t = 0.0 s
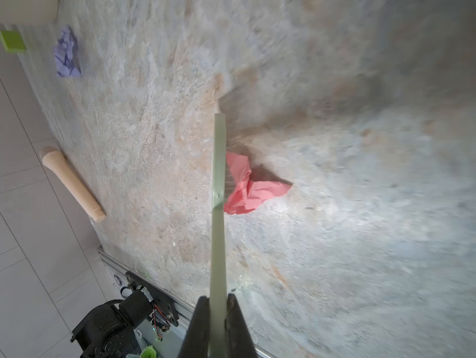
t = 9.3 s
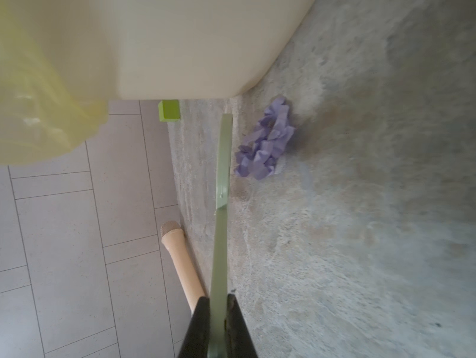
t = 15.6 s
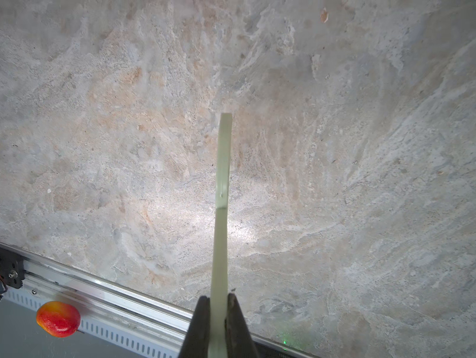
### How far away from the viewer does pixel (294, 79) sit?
around 24.5 cm

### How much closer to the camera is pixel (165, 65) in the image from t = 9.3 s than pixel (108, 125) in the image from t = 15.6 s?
15.1 cm

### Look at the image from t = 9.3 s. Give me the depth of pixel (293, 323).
around 18.5 cm

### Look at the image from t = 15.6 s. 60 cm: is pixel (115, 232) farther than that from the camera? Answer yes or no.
no

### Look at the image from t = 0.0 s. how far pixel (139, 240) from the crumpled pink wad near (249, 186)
around 32.2 cm

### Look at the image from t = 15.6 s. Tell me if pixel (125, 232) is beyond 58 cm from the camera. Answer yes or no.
no

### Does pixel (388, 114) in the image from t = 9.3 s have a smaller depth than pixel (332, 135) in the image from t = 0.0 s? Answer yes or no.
yes

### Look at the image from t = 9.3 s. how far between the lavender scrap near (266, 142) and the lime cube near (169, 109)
around 25.8 cm

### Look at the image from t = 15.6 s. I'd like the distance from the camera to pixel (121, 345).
around 34.3 cm

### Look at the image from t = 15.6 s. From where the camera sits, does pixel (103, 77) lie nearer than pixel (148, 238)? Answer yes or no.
yes

